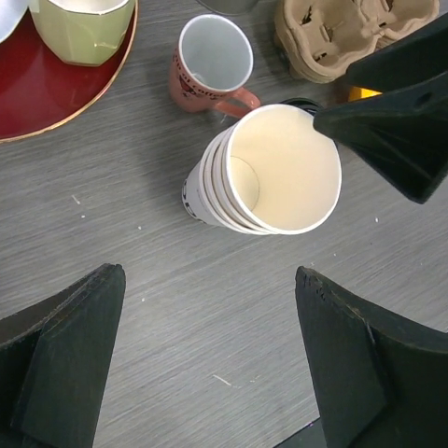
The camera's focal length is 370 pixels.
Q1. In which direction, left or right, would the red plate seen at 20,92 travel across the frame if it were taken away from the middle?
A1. Left

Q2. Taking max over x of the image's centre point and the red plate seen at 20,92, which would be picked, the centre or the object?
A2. The centre

